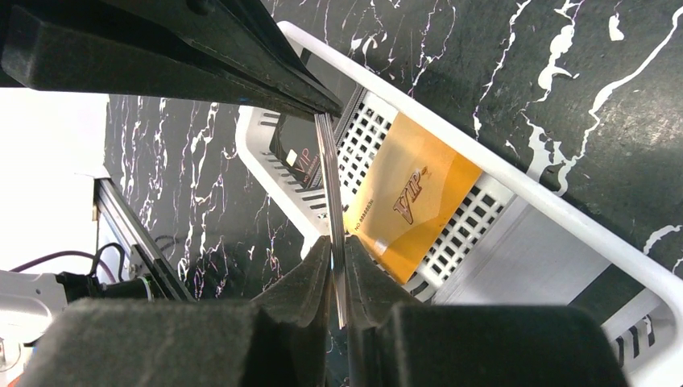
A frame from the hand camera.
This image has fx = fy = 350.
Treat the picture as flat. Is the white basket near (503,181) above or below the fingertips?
above
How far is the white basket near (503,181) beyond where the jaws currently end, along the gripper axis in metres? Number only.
0.015
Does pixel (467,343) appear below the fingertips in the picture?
yes
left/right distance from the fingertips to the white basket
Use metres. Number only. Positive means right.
0.069
